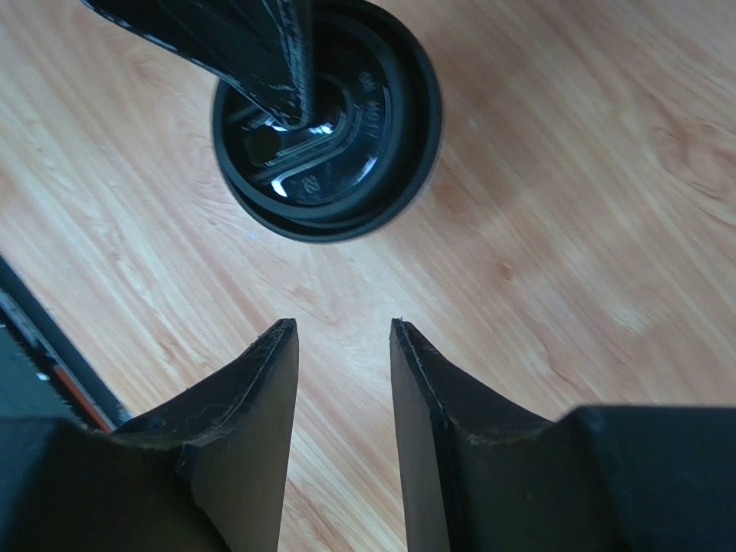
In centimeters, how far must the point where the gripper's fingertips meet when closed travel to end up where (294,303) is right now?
15.6

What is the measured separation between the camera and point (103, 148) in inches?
12.09

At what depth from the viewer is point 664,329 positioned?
0.858ft

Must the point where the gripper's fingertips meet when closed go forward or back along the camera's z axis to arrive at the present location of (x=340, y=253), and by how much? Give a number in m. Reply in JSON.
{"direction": "forward", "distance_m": 0.140}

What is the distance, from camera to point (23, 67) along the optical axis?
308 millimetres

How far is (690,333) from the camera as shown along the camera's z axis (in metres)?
0.26

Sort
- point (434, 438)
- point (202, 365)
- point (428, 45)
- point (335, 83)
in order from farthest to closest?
point (202, 365) > point (428, 45) > point (335, 83) > point (434, 438)

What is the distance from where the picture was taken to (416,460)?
0.307 ft

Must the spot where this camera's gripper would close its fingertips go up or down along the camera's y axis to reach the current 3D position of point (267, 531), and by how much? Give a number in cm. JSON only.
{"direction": "down", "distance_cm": 3.5}

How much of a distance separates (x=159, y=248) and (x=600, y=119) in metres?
0.27

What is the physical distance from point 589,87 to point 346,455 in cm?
24.9

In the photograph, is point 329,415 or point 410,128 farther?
point 329,415

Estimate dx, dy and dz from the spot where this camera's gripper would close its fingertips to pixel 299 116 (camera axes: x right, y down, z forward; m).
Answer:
(-0.015, -0.070, 0.015)

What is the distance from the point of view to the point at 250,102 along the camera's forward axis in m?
0.17

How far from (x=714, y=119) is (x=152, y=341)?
34.3 centimetres

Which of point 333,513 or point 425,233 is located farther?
point 333,513

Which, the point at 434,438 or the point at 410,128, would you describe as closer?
the point at 434,438

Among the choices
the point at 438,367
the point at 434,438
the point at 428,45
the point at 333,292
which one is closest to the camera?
the point at 434,438

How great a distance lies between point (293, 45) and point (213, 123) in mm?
52

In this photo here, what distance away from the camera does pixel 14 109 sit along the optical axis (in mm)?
315

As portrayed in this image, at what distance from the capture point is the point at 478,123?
0.26m

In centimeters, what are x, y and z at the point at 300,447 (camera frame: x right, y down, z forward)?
(-4.4, 11.1, 31.8)

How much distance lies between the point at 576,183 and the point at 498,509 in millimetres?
234

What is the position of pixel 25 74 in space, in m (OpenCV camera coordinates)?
(-0.224, -0.132, 0.309)

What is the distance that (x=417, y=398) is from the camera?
9.2 centimetres

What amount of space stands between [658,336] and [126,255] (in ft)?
1.04

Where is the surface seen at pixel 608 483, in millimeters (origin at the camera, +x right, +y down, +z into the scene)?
(16, 14, 33)
